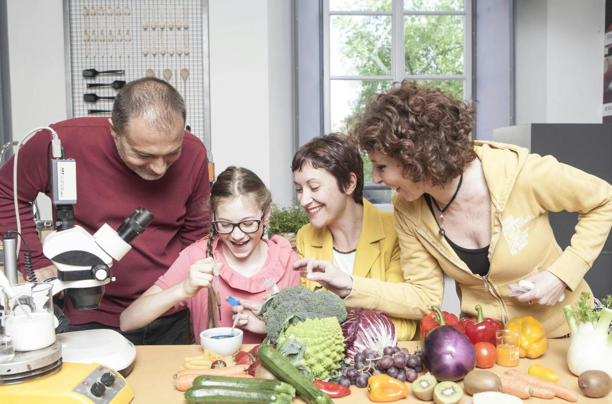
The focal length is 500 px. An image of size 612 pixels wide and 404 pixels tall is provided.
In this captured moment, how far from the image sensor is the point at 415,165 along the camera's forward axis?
158 cm

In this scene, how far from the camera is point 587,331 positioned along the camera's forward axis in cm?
139

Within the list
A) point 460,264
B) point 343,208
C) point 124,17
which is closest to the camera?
point 460,264

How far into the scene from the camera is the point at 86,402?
1131mm

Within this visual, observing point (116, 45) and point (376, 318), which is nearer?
point (376, 318)

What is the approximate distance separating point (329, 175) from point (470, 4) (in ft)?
15.2

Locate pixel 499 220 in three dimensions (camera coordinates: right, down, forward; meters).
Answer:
(0.64, 0.06, 1.64)

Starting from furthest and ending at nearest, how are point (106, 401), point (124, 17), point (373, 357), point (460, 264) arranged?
point (124, 17), point (460, 264), point (373, 357), point (106, 401)

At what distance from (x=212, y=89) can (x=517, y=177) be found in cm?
234

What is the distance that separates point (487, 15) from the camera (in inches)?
223

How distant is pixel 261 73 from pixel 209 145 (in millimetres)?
613

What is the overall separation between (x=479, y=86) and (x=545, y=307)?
4.59 metres

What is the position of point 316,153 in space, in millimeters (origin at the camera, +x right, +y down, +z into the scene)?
(44, -196, 1989)

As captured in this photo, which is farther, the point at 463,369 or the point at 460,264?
the point at 460,264

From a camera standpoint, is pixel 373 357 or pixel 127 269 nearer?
pixel 373 357

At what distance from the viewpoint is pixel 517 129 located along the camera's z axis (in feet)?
12.2

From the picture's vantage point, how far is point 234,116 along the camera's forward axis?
11.2 feet

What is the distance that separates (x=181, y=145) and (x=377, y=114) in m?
0.70

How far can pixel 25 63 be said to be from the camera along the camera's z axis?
132 inches

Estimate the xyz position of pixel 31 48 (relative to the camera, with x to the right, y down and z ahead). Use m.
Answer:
(-1.87, -1.05, 3.37)

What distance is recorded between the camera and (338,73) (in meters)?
5.60

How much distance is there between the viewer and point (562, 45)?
4512 millimetres

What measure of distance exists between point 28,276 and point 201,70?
2.35 m
